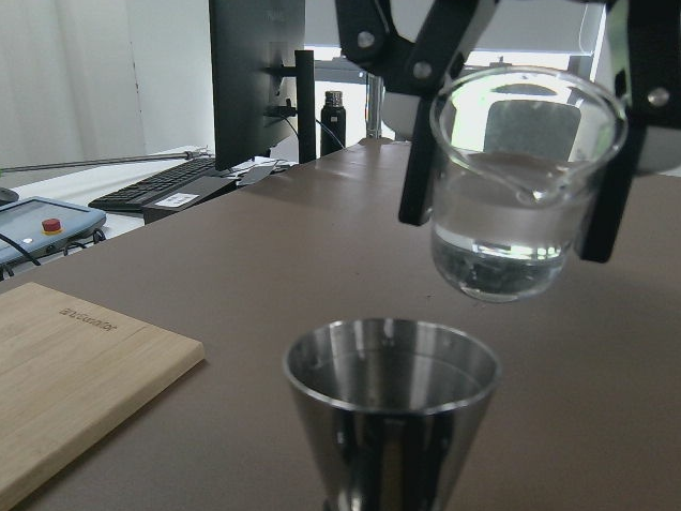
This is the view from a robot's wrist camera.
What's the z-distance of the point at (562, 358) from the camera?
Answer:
17.9 inches
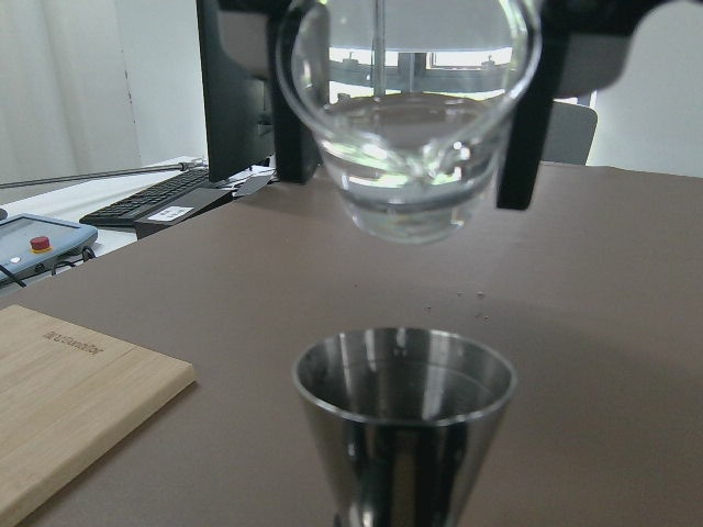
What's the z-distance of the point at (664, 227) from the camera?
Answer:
30.8 inches
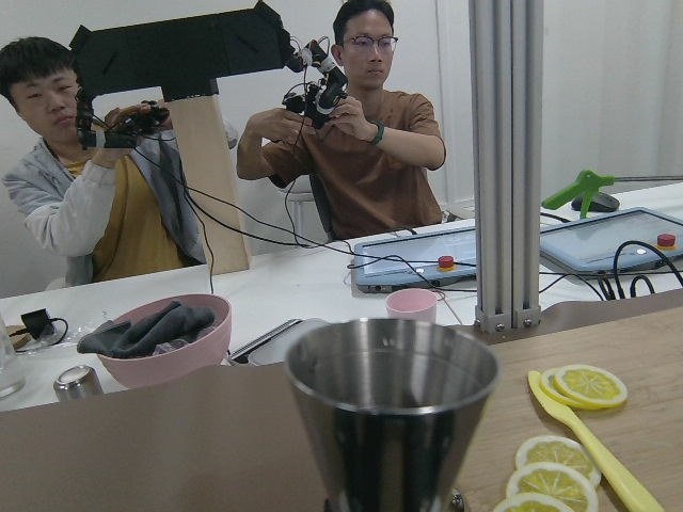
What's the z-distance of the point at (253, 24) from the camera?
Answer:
39.0 inches
